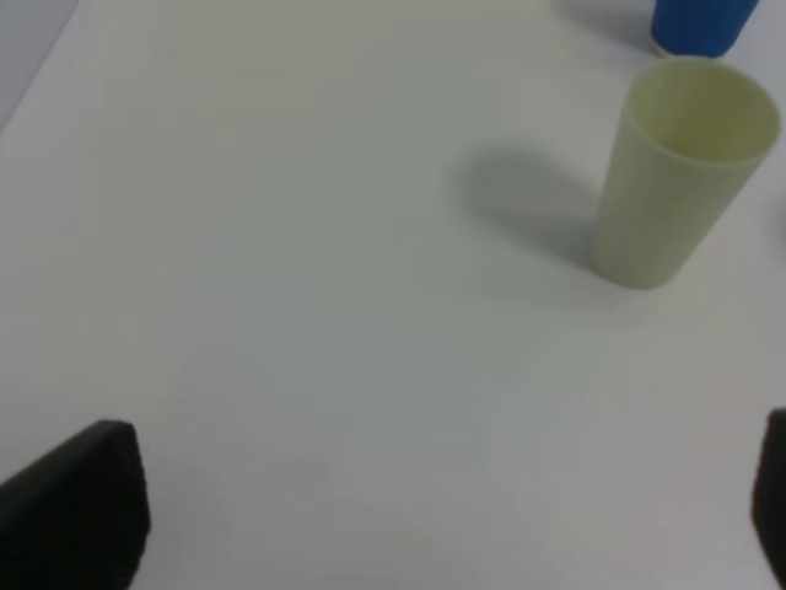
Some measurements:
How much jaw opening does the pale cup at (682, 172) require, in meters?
The width across the pale cup at (682, 172) works out to 0.063m.
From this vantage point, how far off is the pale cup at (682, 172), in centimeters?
From the lens, the pale cup at (682, 172) is about 32.6cm away.
